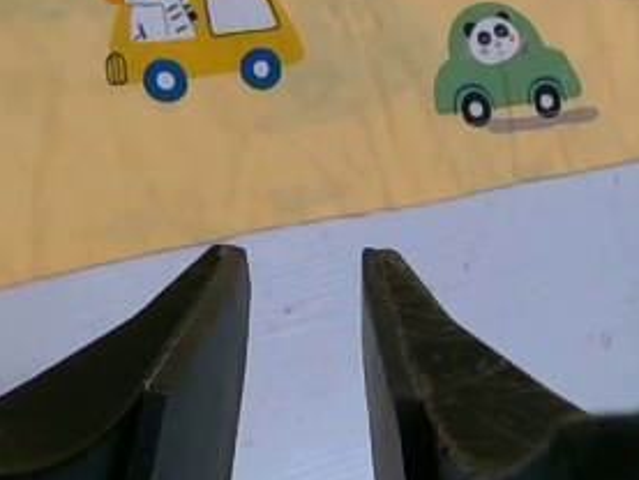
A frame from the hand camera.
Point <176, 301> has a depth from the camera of 0.118 metres.
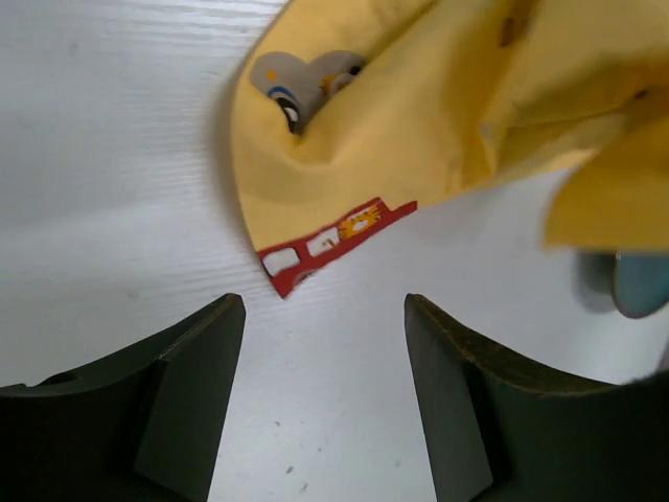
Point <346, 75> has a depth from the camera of 0.193 metres.
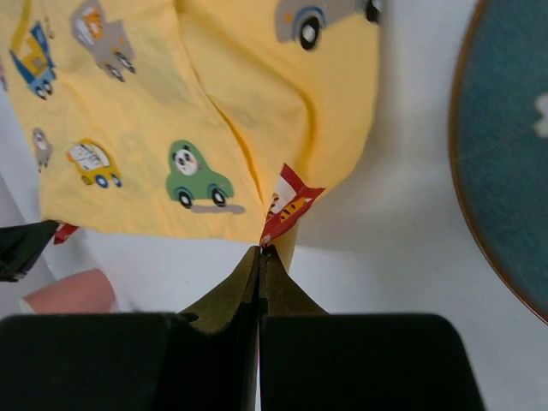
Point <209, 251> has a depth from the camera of 0.320 metres.
